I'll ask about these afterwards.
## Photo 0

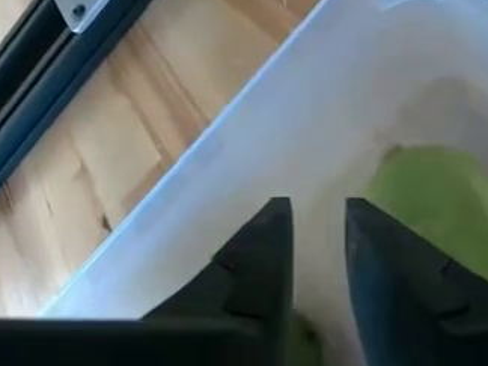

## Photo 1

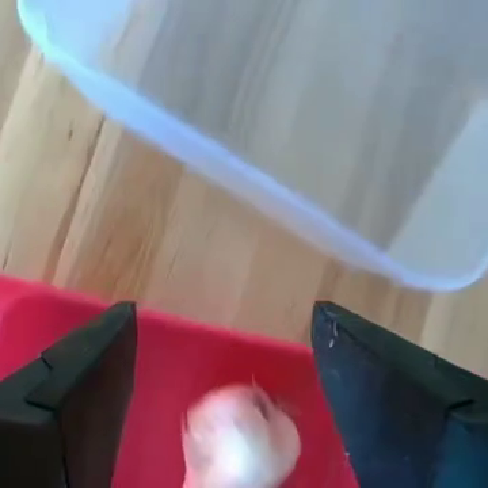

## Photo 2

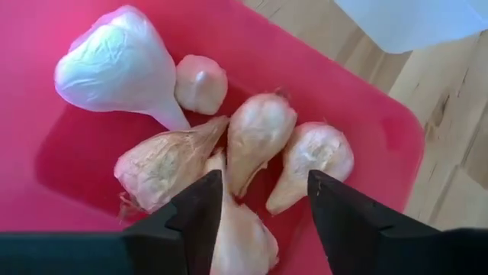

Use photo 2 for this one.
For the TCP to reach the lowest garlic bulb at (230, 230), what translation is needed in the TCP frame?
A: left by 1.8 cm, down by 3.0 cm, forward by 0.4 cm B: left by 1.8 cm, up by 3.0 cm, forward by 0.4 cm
A
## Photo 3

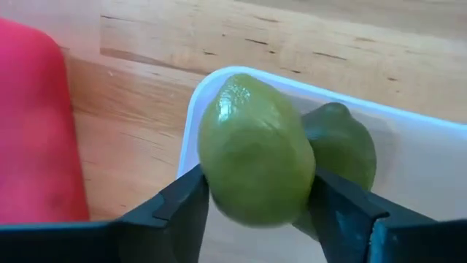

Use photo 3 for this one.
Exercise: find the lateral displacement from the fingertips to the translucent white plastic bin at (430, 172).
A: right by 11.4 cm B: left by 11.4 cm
A
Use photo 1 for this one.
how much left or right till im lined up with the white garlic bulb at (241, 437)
Right by 0.9 cm.
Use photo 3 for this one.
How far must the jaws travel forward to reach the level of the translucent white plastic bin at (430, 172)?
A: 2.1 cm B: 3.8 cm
B
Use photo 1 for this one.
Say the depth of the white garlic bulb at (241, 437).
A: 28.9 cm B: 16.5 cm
B
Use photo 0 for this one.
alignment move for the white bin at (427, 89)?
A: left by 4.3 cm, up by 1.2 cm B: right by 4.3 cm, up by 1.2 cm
B
